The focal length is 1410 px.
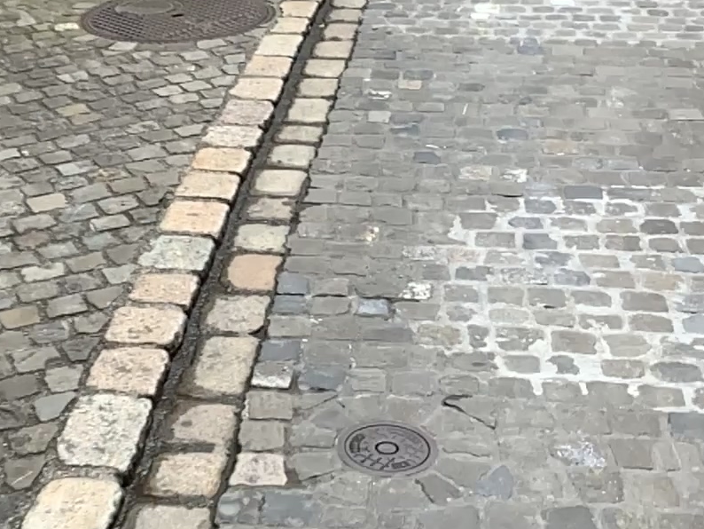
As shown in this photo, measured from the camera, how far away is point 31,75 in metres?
4.62

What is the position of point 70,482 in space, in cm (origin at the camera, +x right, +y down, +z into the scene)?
(-50, 38, 250)

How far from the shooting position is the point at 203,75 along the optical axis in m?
4.60

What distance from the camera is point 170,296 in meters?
3.19

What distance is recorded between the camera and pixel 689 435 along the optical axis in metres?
2.74

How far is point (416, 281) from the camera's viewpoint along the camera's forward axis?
10.9ft

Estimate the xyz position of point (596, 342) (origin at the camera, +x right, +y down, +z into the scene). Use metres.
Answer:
(0.52, 0.16, 3.07)

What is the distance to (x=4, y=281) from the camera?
322 centimetres

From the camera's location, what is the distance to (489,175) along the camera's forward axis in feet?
12.9

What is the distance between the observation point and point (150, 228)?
3507mm

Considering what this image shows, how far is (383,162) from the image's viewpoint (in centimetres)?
400
